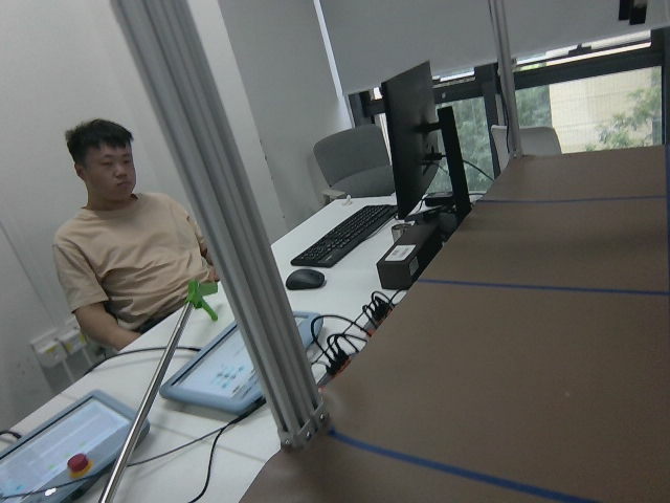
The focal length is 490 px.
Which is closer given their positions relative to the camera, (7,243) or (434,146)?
(434,146)

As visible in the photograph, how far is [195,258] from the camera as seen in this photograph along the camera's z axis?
1.651 m

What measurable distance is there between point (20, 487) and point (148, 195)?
3.445 ft

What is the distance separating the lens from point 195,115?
0.409 m

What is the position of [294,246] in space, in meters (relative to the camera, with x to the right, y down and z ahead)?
(-0.116, -0.020, 1.390)

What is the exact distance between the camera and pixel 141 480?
2.329 ft

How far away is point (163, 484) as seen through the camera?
2.276 feet

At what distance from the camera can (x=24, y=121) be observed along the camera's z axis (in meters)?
1.683

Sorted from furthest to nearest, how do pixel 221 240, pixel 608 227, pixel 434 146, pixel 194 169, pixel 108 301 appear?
pixel 108 301 > pixel 434 146 > pixel 608 227 > pixel 221 240 > pixel 194 169

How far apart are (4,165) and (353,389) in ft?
5.262

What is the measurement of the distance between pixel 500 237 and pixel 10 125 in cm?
165.0

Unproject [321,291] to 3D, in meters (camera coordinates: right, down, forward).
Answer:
(-0.030, 0.086, 1.093)

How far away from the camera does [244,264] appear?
0.488 m

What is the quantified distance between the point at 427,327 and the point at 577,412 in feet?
0.771

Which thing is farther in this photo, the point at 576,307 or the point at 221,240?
the point at 576,307

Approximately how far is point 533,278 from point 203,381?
594mm

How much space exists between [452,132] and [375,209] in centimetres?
31.6

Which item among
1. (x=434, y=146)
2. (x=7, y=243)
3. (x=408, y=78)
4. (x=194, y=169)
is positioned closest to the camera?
(x=194, y=169)

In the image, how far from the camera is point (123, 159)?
144.6cm

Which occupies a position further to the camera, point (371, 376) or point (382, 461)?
point (371, 376)

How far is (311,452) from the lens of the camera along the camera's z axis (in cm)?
55.7

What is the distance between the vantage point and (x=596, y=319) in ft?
2.115

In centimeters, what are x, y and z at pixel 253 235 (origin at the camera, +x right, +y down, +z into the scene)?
(-8.1, -1.8, 48.5)
